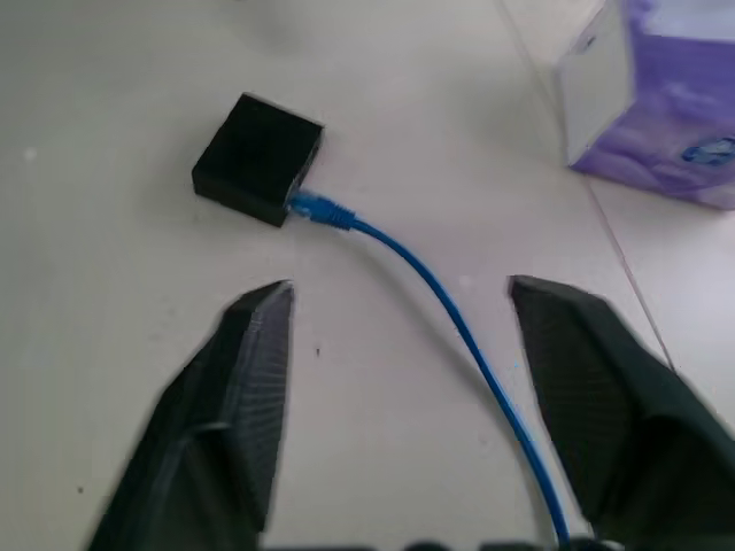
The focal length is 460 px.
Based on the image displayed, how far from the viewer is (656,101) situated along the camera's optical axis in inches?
9.29

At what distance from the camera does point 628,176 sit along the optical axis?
273mm

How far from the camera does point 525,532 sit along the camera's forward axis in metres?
0.177

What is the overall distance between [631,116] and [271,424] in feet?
0.842

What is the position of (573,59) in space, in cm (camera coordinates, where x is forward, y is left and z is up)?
(29.2, -13.8, 14.1)

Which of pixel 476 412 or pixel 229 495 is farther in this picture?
pixel 476 412

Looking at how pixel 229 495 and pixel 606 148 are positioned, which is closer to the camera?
pixel 229 495

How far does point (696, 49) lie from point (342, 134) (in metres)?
0.189

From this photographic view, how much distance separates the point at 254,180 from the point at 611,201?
0.681ft

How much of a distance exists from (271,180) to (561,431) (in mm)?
168

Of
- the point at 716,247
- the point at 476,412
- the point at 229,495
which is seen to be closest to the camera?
the point at 229,495

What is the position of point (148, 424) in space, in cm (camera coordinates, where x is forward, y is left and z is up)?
(6.1, 2.9, -2.0)

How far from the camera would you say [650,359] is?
0.065 metres

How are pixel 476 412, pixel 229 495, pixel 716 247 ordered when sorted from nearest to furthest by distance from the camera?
1. pixel 229 495
2. pixel 476 412
3. pixel 716 247

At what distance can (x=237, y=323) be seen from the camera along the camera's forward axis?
7.5cm

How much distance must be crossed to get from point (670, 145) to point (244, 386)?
286 mm

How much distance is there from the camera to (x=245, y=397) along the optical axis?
0.065 metres

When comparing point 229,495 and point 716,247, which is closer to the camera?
point 229,495

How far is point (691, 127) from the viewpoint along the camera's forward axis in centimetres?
24.4

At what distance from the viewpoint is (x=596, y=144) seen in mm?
259

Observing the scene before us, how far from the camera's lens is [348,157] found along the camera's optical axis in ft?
0.779

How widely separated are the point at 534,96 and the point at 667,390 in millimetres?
271

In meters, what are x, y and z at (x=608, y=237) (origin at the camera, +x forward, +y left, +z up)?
(0.254, -0.139, 0.022)
